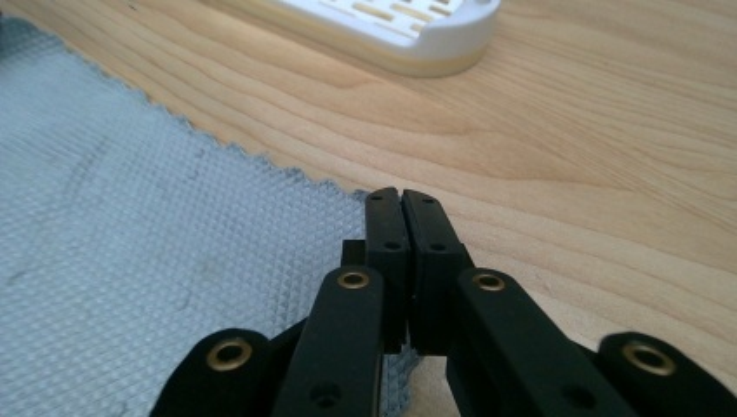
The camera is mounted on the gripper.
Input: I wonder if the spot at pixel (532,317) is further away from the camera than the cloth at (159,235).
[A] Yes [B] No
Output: B
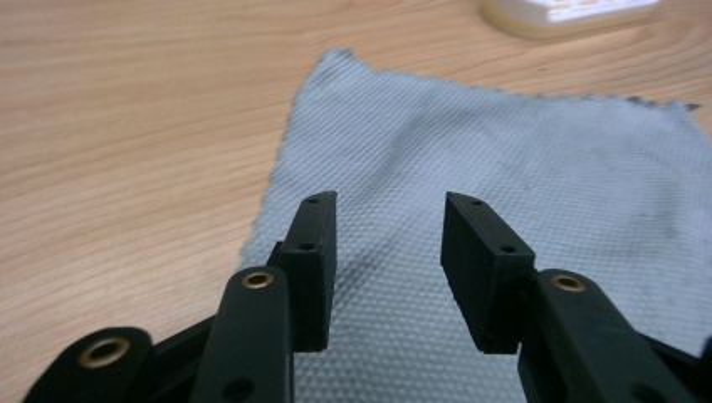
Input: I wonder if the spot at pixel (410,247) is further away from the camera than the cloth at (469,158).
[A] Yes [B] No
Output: B
